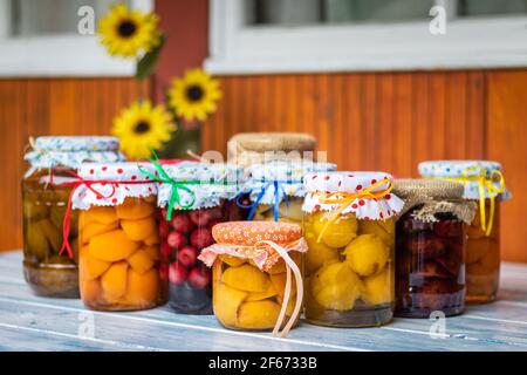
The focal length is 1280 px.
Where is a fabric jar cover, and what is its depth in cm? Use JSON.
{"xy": [351, 192], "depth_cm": 142.4}
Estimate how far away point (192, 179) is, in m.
1.502
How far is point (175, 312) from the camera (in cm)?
154.3
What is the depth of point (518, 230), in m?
2.181
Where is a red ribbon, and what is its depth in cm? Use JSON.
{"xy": [98, 196], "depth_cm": 151.7}
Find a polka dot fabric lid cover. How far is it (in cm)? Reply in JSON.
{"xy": [251, 239], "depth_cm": 140.7}
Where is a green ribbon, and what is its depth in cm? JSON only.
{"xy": [175, 185], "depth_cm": 150.1}
